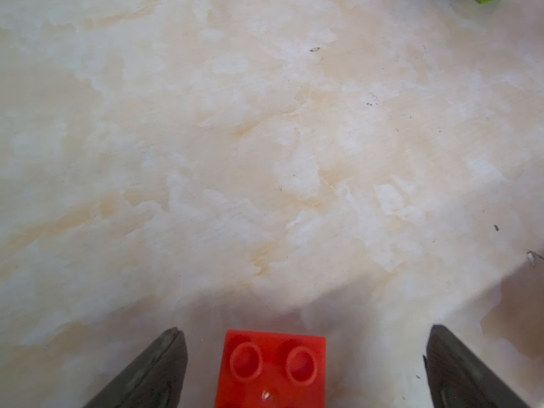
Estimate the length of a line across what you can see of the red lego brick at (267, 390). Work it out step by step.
Actual size: about 3.2 cm
Edge pixels: (217, 389), (325, 392)
Apparent size = sqrt((325 - 217)^2 + (392 - 389)^2) = 108 px
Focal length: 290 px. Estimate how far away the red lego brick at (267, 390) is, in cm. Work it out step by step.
Depth = focal length * actual size / apparent size = 290 * 3.2 / 108 = 8.6 cm
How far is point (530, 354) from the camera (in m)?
0.129
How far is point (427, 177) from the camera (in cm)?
16.7
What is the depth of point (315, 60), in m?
0.205
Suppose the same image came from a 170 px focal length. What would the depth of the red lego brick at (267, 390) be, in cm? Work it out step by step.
Depth = focal length * actual size / apparent size = 170 * 3.2 / 108 = 5.0 cm
